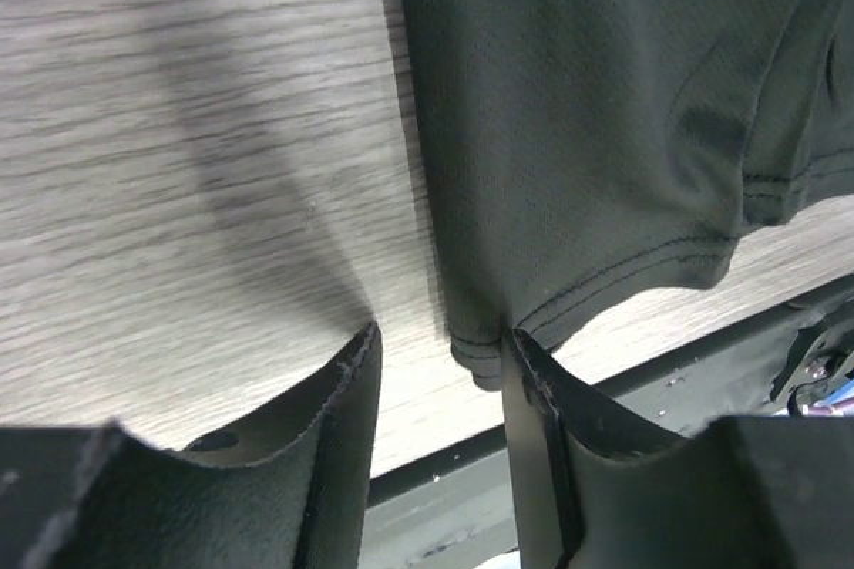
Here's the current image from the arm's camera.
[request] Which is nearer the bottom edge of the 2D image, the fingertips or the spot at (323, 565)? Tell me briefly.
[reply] The spot at (323, 565) is closer to the bottom edge than the fingertips.
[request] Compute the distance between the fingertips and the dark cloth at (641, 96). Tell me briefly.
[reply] Distance from the fingertips to the dark cloth: 7.8 centimetres.
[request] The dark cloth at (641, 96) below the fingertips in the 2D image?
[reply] No.
